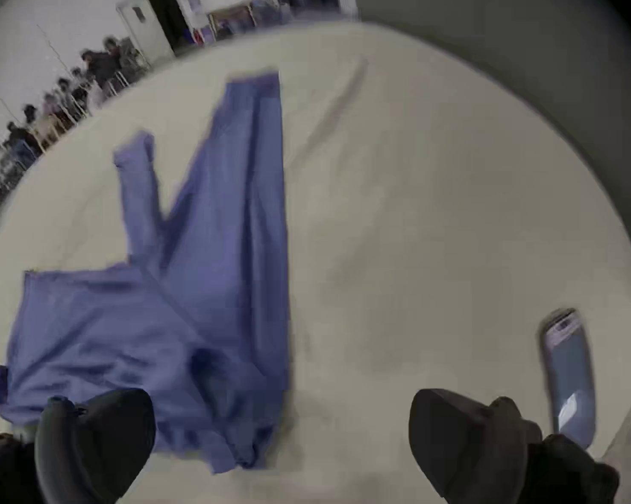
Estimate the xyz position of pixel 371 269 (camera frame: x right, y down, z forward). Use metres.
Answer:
(0.049, 0.014, 0.209)

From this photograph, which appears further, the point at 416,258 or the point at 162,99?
the point at 162,99

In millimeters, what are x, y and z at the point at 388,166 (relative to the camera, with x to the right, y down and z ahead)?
(86, -100, 268)

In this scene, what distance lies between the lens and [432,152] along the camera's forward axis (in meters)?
0.283

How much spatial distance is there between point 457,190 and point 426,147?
0.080 metres

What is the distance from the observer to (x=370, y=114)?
33.3 cm

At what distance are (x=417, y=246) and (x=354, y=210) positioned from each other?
0.069m

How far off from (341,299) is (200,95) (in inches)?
21.57

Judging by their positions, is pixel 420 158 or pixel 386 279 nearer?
pixel 386 279

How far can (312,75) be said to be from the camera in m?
0.433

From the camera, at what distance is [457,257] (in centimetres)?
21.4

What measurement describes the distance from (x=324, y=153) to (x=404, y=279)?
0.175 metres

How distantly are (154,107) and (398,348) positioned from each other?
2.394 ft

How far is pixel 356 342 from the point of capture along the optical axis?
18.8 centimetres

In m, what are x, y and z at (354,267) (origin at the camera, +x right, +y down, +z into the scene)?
(0.034, 0.013, 0.211)

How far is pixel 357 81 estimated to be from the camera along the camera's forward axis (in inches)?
15.96

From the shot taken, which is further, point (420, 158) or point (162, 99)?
point (162, 99)

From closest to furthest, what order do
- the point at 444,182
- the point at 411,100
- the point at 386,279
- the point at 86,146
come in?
1. the point at 386,279
2. the point at 444,182
3. the point at 411,100
4. the point at 86,146

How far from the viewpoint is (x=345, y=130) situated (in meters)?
0.308

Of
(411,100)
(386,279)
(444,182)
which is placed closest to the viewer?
(386,279)

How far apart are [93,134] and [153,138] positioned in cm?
47.3

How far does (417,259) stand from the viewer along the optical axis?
0.212 m

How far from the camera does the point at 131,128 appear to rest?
1.421ft
